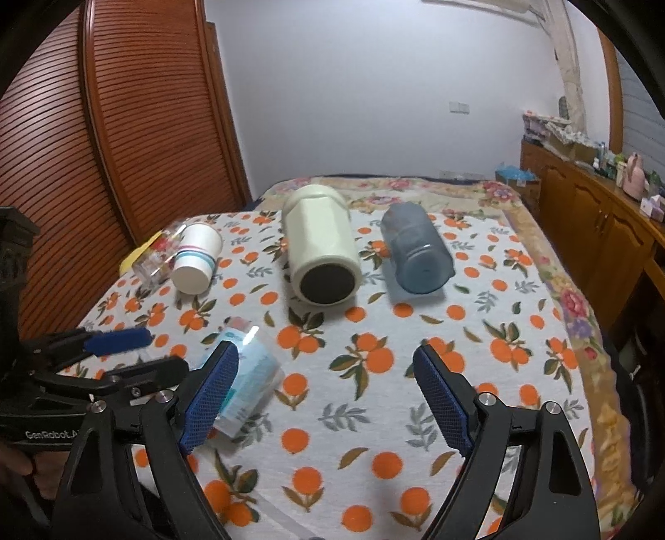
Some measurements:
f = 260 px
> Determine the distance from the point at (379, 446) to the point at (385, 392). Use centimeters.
It's about 4.6 cm.
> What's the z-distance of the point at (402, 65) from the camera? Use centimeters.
Close to 141.6 cm.
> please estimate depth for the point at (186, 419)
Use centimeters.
I'd say 6.2 cm.
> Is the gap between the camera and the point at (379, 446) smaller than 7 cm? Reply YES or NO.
NO
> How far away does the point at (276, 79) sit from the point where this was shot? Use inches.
Its depth is about 66.4 in.
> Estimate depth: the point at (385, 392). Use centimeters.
Close to 18.3 cm.
